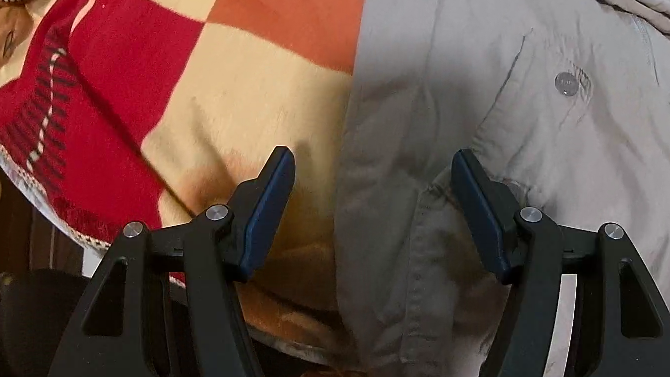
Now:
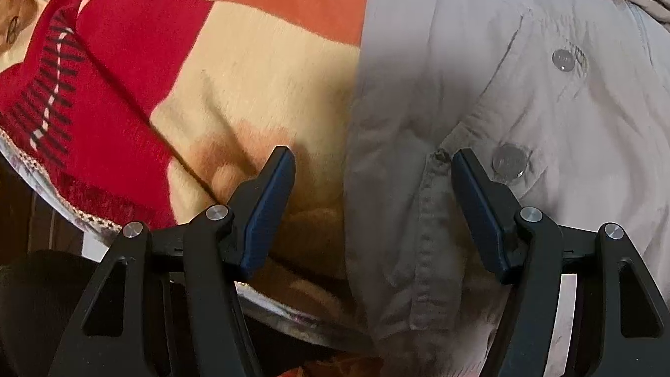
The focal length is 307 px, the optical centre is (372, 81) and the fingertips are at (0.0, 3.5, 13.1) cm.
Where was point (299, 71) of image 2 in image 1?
[290, 99]
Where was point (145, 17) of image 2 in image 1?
[135, 39]
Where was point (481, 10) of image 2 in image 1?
[481, 31]
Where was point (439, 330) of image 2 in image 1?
[429, 361]
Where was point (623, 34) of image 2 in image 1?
[628, 52]
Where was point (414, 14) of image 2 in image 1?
[410, 36]
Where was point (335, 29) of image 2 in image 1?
[327, 53]
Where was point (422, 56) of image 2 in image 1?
[418, 84]
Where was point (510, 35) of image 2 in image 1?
[511, 59]
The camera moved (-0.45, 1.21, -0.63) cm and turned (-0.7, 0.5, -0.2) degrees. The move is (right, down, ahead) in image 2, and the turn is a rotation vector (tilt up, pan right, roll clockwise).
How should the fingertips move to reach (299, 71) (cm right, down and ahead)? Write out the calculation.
In image 1: (290, 99)
Lens distortion: small
Corrected for the turn = (290, 99) rotated by (0.7, -0.5, 0.2) degrees = (287, 95)
Disparity in y = 95 − 71 = 24 px
Pixels from centre = 95 − 81 = 14 px
Depth = (focal length × move down − pixels from centre × move ahead) / disparity = (307 × 1.21 − 14 × (-0.63)) / 24 = (371.47 − (-8.82)) / 24 = 380.29 / 24 = 15.8 cm
Right of the camera = (x − centre x) × depth / focal length = (299 − 372) × 15.8 / 307 = -3.8 cm
Down from the camera = (y − centre y) × depth / focal length = (71 − 81) × 15.8 / 307 = -0.5 cm
Offset = (right, down, depth) − fingertips = (-3.8, -0.5, 15.8) − (0.0, 3.5, 13.1) = (-3.8, -4.0, 2.7) cm
Between the fingers? no
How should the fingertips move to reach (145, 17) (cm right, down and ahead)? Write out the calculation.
In image 1: (135, 39)
Lens distortion: too large to triangulate
Depth by eye ≈ 15.2 cm
Right of the camera ≈ -14.4 cm
Down from the camera ≈ -4.1 cm
Offset = (right, down, depth) − fingertips = (-14.4, -4.1, 15.2) − (0.0, 3.5, 13.1) = (-14.4, -7.6, 2.1) cm
Between the fingers? no
